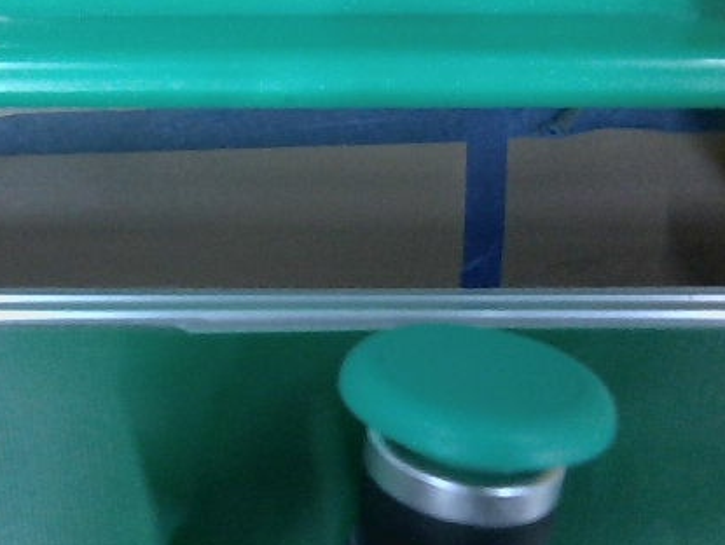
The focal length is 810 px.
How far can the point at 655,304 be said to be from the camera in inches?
5.67

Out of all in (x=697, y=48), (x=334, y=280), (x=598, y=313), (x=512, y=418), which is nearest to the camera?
(x=512, y=418)

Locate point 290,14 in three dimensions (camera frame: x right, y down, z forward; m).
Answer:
(-0.017, -0.059, 0.192)

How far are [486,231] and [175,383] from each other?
0.100m

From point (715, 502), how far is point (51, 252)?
0.156 meters

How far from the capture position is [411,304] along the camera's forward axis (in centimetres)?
14.1

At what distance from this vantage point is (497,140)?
0.203 metres

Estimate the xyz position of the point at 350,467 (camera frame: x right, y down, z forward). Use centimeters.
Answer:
(-0.2, 3.4, 14.1)

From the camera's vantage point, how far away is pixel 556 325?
0.139 meters

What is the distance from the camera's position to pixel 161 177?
0.650ft

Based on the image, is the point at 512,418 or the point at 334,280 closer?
the point at 512,418

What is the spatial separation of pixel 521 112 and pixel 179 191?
0.279 ft

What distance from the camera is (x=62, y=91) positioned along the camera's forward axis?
0.167 m

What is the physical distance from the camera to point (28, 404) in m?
0.134

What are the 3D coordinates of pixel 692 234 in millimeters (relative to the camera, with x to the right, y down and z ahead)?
(82, -9, 212)

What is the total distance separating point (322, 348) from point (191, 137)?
3.27 inches

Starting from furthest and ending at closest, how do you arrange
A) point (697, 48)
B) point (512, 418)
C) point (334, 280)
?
point (334, 280) → point (697, 48) → point (512, 418)

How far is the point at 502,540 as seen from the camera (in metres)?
0.117

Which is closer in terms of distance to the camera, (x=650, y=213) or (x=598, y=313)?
(x=598, y=313)

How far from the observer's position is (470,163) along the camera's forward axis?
0.204m

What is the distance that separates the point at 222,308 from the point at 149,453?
29mm

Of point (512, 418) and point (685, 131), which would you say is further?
point (685, 131)

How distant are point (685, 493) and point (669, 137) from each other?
0.095 m
